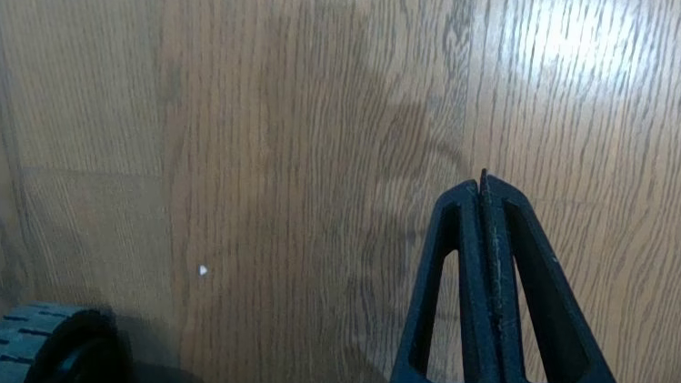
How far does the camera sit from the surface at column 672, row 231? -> 46.0 centimetres
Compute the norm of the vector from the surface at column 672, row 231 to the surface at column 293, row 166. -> 33.0 centimetres
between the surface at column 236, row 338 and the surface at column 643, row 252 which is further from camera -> the surface at column 236, row 338
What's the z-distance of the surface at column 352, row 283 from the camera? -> 52.1 centimetres
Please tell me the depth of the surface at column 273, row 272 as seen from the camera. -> 53.3 centimetres
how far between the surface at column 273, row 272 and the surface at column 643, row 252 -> 32.7 centimetres
